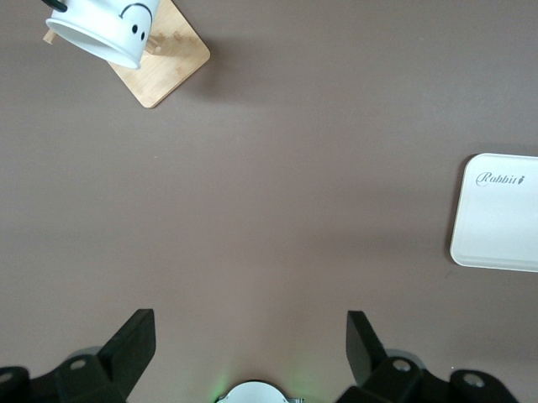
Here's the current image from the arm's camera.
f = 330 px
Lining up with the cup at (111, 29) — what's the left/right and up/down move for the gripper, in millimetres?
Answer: Left: 151 millimeters, up: 223 millimeters.
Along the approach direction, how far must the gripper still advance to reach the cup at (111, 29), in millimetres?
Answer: 180 millimeters.
